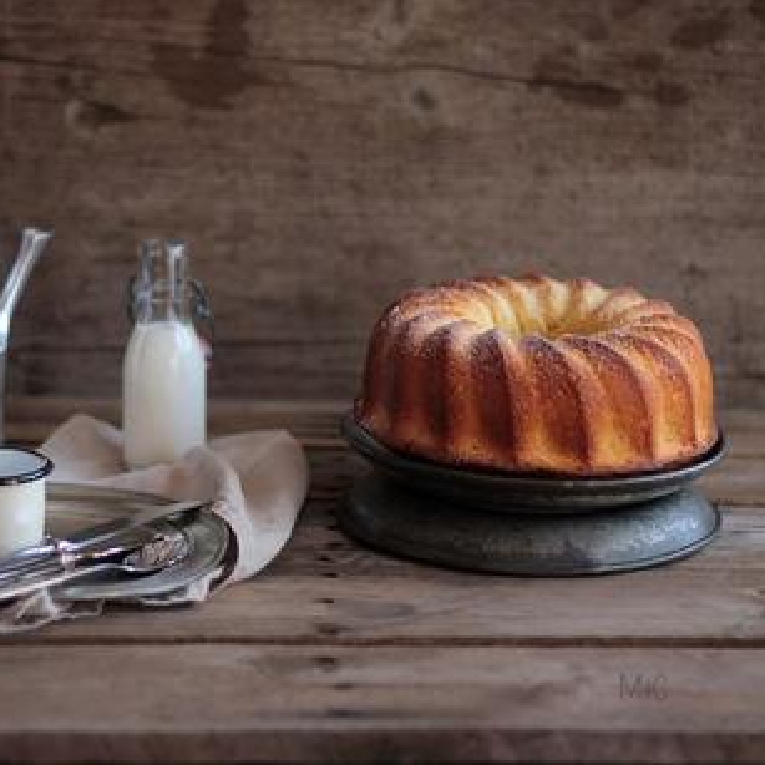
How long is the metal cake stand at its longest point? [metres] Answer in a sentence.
The estimated length of the metal cake stand is 0.24 m.
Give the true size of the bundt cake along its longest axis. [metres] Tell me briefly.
Lengthwise, the bundt cake comes in at around 0.22 m.
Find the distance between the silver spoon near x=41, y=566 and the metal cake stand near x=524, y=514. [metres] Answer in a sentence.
A string stretched from the silver spoon near x=41, y=566 to the metal cake stand near x=524, y=514 would measure 0.32 m.
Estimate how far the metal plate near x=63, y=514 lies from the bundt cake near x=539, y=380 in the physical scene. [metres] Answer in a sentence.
The real-world distance between the bundt cake near x=539, y=380 and the metal plate near x=63, y=514 is approximately 0.34 m.
